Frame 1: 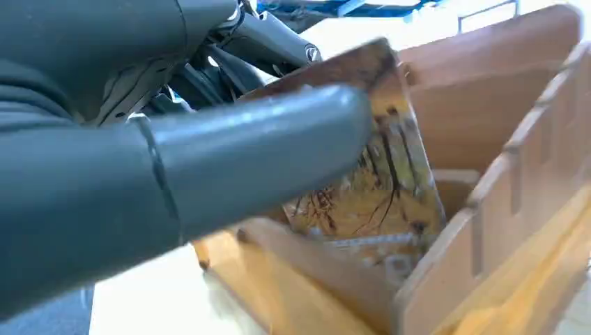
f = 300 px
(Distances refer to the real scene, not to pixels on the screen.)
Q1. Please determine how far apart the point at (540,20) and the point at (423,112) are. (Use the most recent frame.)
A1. 7.1 cm

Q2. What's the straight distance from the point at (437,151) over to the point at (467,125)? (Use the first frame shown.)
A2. 2.2 cm

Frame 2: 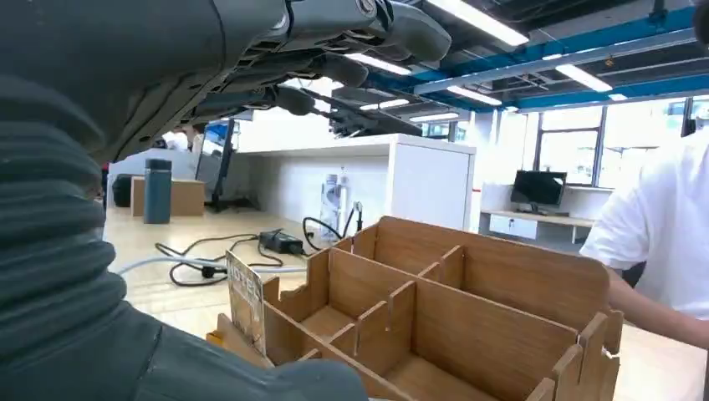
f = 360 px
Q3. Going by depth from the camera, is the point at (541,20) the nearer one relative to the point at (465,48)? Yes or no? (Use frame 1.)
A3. yes

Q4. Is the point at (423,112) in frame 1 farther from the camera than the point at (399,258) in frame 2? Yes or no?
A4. no

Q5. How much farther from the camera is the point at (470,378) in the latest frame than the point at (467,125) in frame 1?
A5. 6.4 cm

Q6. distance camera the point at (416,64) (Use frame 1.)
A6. 21.1 cm

